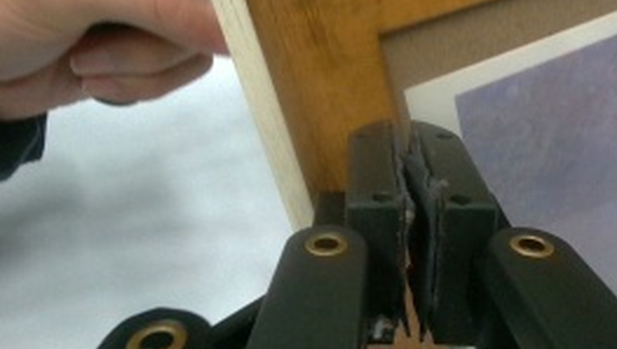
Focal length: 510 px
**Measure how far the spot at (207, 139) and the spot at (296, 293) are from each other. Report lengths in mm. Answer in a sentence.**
They're about 256 mm apart.

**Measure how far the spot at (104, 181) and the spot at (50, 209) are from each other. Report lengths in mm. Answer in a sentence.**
They're about 31 mm apart.

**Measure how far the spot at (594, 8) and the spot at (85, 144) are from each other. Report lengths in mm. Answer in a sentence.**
They're about 292 mm apart.

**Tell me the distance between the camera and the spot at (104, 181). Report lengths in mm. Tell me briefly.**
About 301 mm from the camera.

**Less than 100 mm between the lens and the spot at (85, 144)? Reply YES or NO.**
NO

